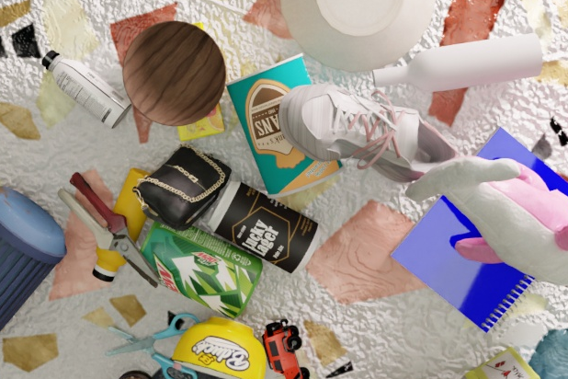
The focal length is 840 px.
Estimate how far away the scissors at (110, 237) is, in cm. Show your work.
Edge pixels: (62, 189), (160, 284)
Real size across the line of sight ≈ 16.5 cm
Size in pixels = √((160 − 62)² + (284 − 189)²) = 136 px
Depth = focal length × real size / size in pixels = 840 × 16.5 / 136 = 101.9 cm
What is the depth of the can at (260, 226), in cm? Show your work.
Edge pixels: (215, 203), (310, 254)
Real size across the line of sight ≈ 13.2 cm
Size in pixels = √((310 − 215)² + (254 − 203)²) = 108 px
Depth = focal length × real size / size in pixels = 840 × 13.2 / 108 = 102.7 cm
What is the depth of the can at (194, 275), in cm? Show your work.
Edge pixels: (144, 237), (254, 290)
Real size across the line of sight ≈ 15.1 cm
Size in pixels = √((254 − 144)² + (290 − 237)²) = 122 px
Depth = focal length × real size / size in pixels = 840 × 15.1 / 122 = 104.0 cm
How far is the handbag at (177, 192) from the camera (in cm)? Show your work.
Edge pixels: (152, 218), (213, 156)
Real size across the line of sight ≈ 10.5 cm
Size in pixels = √((213 − 152)² + (218 − 156)²) = 87 px
Depth = focal length × real size / size in pixels = 840 × 10.5 / 87 = 101.4 cm
